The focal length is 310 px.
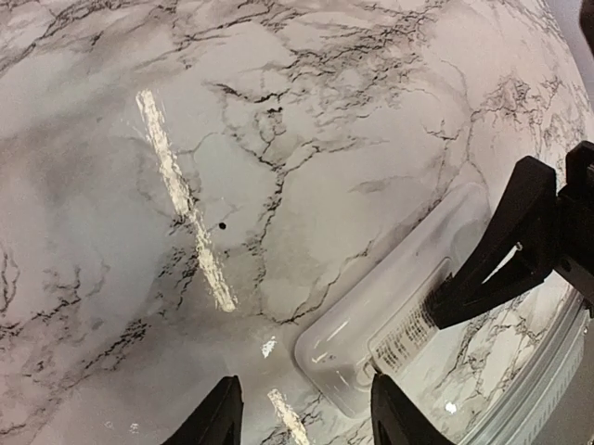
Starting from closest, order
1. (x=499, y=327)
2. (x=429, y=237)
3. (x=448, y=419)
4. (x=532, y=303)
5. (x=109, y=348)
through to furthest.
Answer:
(x=109, y=348), (x=429, y=237), (x=448, y=419), (x=499, y=327), (x=532, y=303)

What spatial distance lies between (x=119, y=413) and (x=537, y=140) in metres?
0.345

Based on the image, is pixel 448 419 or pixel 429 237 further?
pixel 448 419

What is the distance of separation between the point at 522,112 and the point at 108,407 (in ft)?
1.104

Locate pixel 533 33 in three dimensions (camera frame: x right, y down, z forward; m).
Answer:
(0.279, -0.236, 0.256)

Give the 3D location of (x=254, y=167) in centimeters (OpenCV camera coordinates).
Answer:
(-1.9, -2.4, 12.0)

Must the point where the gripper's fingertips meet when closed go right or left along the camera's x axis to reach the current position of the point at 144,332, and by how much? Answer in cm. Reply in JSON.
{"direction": "left", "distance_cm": 5.9}

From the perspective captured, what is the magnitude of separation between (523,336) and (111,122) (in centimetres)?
29.4

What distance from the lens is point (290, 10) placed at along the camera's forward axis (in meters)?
0.129

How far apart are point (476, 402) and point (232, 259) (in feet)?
0.629

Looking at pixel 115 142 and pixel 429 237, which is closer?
pixel 115 142

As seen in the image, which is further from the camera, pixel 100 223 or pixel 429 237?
pixel 429 237

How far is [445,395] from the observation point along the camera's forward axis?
0.517ft

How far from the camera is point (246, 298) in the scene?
0.380 feet

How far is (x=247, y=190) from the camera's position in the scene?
4.64 inches

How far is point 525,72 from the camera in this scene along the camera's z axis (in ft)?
0.743

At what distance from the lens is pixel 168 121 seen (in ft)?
0.350

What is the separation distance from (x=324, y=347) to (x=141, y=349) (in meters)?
0.068

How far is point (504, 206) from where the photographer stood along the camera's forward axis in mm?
110

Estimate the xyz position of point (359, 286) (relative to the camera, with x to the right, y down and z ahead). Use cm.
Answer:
(2.3, 2.4, 12.6)

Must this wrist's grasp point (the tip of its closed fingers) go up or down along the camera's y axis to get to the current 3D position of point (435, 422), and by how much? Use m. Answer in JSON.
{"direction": "down", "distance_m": 0.065}

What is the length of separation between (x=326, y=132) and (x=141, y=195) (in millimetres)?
81

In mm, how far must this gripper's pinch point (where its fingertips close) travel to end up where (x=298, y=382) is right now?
32

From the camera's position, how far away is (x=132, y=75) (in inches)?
3.96

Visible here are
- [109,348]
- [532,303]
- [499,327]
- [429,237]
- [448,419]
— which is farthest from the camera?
[532,303]

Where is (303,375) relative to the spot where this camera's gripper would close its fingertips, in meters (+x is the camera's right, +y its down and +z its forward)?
(-0.001, 0.009, 0.030)

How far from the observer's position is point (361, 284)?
128 millimetres
